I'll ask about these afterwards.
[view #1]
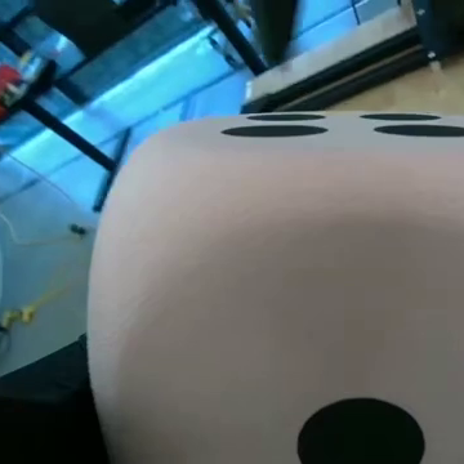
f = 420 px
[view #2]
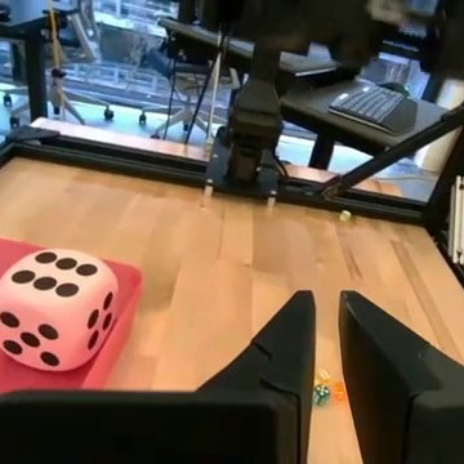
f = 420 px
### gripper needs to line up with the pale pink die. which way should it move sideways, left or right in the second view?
left

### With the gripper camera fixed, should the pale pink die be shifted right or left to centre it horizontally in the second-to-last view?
left

